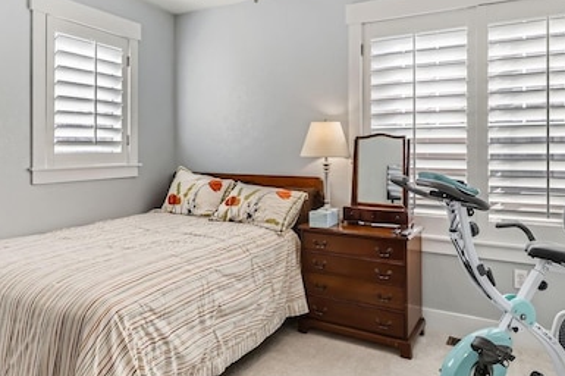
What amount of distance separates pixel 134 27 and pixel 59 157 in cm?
133

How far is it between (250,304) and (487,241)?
1.63 meters

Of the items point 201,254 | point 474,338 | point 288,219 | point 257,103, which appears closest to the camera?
point 474,338

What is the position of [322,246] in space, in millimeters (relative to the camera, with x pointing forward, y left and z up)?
(3135, -265, -386)

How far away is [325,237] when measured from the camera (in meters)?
3.12

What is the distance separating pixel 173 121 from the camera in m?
4.33

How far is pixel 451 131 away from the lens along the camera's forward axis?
3.13 m

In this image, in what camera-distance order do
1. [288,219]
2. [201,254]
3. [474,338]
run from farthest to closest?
[288,219], [201,254], [474,338]

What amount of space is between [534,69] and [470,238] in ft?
4.45

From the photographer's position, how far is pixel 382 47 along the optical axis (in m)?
3.32

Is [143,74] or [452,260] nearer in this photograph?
[452,260]

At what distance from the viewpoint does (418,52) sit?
3.18 meters

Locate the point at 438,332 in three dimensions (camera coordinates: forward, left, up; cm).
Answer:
(327, -107, -99)

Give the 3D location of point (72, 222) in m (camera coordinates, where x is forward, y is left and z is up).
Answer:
(3.36, 1.58, -0.25)

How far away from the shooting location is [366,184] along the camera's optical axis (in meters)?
3.34

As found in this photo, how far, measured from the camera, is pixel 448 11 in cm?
308

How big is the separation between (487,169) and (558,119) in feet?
1.64

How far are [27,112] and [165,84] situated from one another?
1.45m

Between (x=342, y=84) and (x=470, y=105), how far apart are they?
3.08 feet

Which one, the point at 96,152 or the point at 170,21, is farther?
the point at 170,21

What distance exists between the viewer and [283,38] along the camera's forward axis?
3.71m

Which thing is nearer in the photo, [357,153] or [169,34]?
[357,153]

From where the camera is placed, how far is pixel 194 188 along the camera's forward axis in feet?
12.3
